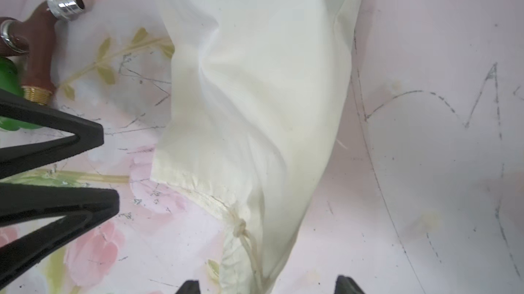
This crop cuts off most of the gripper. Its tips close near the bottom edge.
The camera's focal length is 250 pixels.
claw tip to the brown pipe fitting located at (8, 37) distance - 35.8cm
